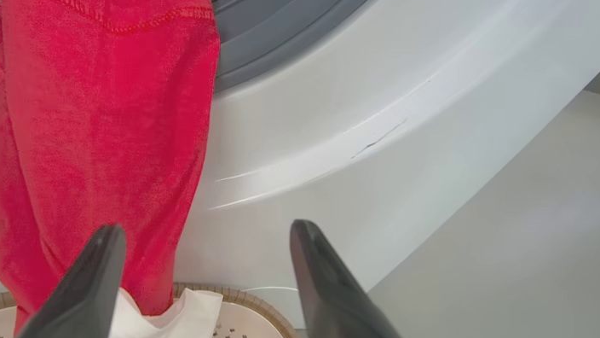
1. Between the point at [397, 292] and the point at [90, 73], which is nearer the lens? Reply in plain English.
The point at [90, 73] sits closer.
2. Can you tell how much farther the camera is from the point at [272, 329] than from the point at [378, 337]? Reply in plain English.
Estimated 0.272 m.
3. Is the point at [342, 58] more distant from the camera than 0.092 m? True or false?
True.
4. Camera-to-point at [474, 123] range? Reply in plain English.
Looks like 0.256 m.
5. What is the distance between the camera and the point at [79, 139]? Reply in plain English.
The camera is 0.170 m from the point at [79, 139].
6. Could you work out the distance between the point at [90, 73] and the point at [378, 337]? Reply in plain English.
Roughly 0.158 m in a straight line.
